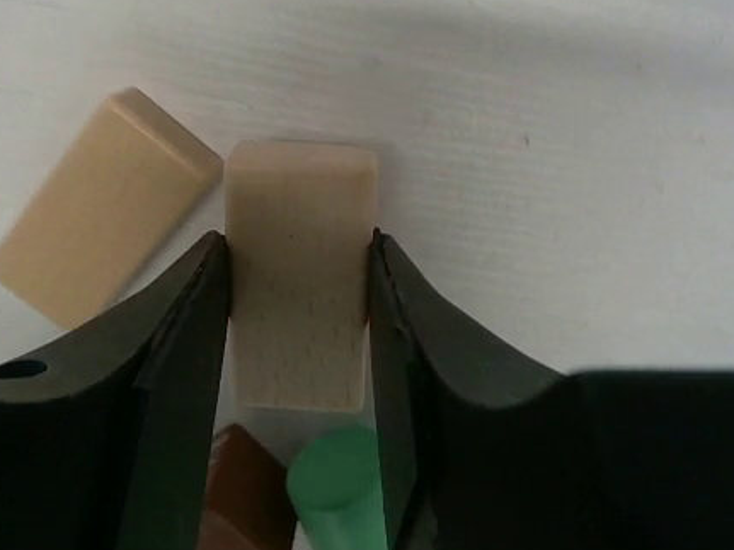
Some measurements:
> Were the green cylinder at 334,481 swapped with the brown block at 133,174, would the green cylinder at 334,481 move toward the right side of the frame?
Options: no | yes
no
> If your gaze crosses the photo side to side and lands on the brown block at 133,174 later than the green cylinder at 334,481, which edge is it heading toward, left or right?
Options: left | right
left
